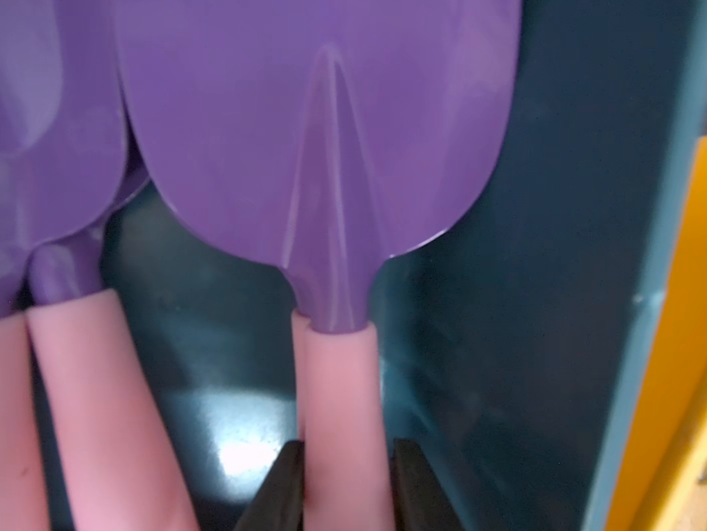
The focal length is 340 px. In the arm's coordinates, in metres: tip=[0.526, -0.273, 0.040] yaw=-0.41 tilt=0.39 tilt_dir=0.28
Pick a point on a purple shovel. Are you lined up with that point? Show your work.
Purple shovel: pixel (320, 89)
Spot straight below the gripper: (350, 457)
Error right in the image: about -0.008 m
Error up in the image: about 0.088 m
Image right, in the arm's axes = (cos(yaw), sin(yaw)) = (cos(-0.41), sin(-0.41)) = (0.917, -0.399)
Image up, in the arm's axes = (-sin(yaw), cos(yaw)) = (0.399, 0.917)
Move = error right * image right + error up * image up = -0.008 * (0.917, -0.399) + 0.088 * (0.399, 0.917) = (0.028, 0.084) m
New position = tip + move = (0.526, -0.273) + (0.028, 0.084) = (0.554, -0.189) m
Length of the move = sqrt(0.028^2 + 0.084^2) = 0.089 m
Lined up (within 0.02 m)? 0.089 >= 0.02, so no
